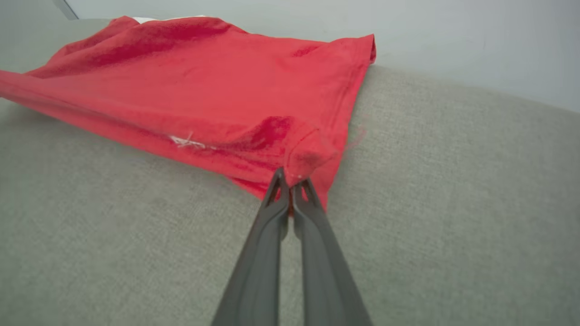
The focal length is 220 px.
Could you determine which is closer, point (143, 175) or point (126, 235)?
point (126, 235)

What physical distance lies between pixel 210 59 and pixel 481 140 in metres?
0.304

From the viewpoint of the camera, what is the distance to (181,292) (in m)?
0.137

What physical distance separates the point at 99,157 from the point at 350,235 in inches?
9.01

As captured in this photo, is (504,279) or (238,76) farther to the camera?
(238,76)

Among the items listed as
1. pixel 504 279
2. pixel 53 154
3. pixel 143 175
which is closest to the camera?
pixel 504 279

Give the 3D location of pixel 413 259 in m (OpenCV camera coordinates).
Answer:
(0.080, 0.063, 0.140)

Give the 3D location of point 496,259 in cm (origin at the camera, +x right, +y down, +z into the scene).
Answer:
(13.6, 6.4, 13.7)

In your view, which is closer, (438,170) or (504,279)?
(504,279)

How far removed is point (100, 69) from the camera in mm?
273

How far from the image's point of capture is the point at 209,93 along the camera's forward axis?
0.756 feet

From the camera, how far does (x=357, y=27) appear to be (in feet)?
1.358

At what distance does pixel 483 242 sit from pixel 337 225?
0.098 m

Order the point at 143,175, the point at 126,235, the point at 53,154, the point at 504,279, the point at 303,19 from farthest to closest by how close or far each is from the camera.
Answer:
1. the point at 303,19
2. the point at 53,154
3. the point at 143,175
4. the point at 126,235
5. the point at 504,279

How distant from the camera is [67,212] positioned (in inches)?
6.77

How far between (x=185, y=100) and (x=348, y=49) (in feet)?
0.650

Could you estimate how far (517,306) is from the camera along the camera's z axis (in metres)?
0.122

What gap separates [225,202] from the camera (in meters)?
0.166

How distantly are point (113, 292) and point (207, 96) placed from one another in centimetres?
17.7

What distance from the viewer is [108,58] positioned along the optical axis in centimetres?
27.6

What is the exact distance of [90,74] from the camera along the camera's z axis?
0.888ft

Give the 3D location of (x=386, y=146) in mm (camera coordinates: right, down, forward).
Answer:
(85, -13, 190)

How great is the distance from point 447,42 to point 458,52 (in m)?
0.028
